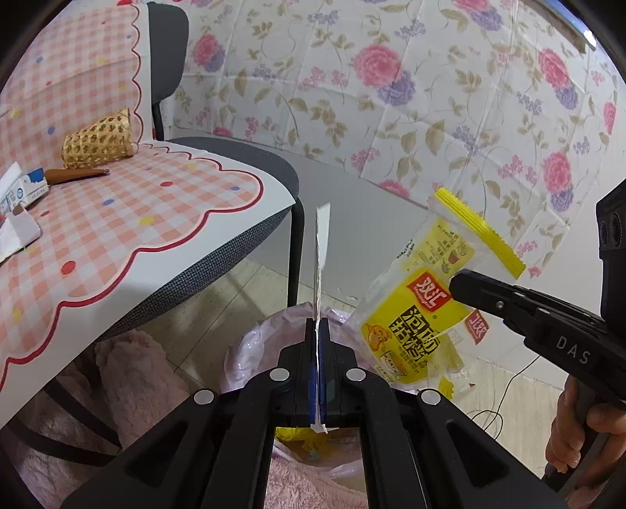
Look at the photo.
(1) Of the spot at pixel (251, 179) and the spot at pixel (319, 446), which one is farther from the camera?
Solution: spot at pixel (319, 446)
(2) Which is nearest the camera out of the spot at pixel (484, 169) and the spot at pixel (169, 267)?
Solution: spot at pixel (169, 267)
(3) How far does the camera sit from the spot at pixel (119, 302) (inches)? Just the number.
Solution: 4.8
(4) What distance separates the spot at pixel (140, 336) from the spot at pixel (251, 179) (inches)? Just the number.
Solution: 15.1
